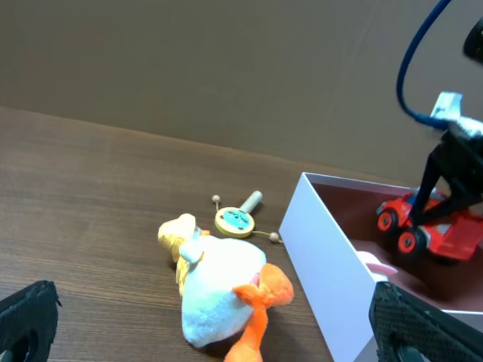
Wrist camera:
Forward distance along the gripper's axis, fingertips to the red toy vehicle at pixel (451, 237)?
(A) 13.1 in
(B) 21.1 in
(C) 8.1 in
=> C
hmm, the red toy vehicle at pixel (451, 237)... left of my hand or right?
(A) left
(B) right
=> B
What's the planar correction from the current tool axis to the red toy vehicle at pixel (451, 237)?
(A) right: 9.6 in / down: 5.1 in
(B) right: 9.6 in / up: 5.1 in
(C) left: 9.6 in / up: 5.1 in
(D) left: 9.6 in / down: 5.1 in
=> A
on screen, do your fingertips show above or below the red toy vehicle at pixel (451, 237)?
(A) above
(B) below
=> B
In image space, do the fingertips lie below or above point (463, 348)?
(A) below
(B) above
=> B
